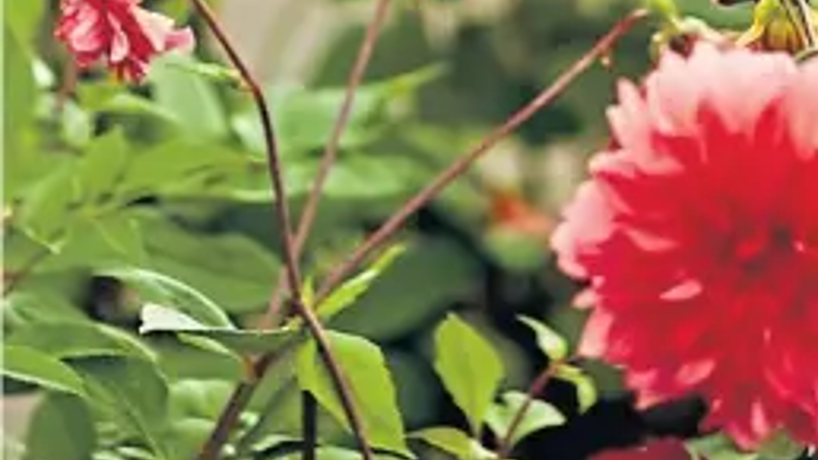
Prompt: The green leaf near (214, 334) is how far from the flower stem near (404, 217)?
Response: about 10 cm

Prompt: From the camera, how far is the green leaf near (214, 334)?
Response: about 211 cm

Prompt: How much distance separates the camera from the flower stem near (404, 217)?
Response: about 209 cm

